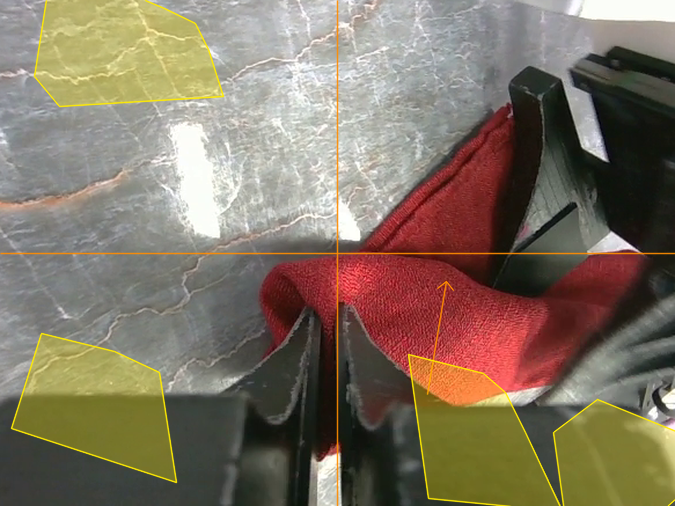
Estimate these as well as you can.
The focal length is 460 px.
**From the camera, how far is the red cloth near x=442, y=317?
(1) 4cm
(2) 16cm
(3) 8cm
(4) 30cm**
2

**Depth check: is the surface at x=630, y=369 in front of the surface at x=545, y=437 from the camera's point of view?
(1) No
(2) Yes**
1

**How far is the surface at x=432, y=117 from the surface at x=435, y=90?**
1cm

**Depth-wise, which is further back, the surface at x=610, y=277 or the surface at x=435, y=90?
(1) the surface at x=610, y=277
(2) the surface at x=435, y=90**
1

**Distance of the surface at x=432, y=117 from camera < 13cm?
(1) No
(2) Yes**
1

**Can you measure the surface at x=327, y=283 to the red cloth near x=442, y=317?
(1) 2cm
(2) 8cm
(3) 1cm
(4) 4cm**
4

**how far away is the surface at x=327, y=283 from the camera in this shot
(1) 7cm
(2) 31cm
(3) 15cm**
3

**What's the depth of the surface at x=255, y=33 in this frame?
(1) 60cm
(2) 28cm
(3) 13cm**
3

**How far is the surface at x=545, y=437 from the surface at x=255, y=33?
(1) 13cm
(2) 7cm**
1

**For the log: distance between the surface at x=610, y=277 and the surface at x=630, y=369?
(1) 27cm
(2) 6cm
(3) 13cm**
2

